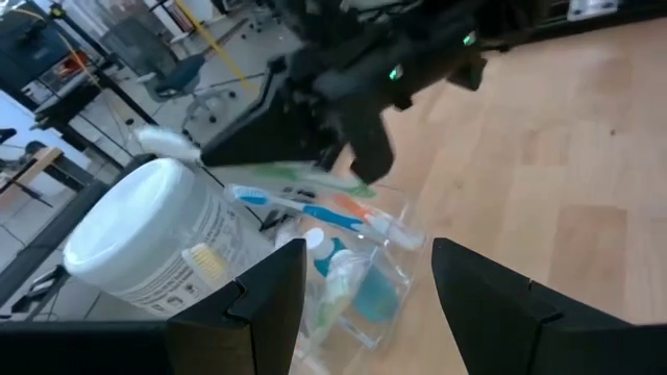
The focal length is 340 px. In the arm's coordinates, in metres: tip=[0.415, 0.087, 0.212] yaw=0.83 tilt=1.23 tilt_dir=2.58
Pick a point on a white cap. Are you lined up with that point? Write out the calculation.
White cap: pixel (318, 243)
Spot straight below the gripper: below the picture
Error right in the picture ≈ -0.086 m
Error up in the picture ≈ 0.118 m
Picture right, in the arm's axes = (cos(yaw), sin(yaw)) = (cos(0.83), sin(0.83)) = (0.675, 0.738)
Picture up, in the arm's axes = (-sin(yaw), cos(yaw)) = (-0.738, 0.675)
Move = error right × picture right + error up × picture up = -0.086 × (0.675, 0.738) + 0.118 × (-0.738, 0.675) = (-0.145, 0.016) m
Target = tip + move = (0.415, 0.087) + (-0.145, 0.016) = (0.270, 0.103) m
Length of the move = √((-0.145)² + 0.016²) = 0.146 m
Lined up (within 0.02 m)? 0.146 ≥ 0.02, so no
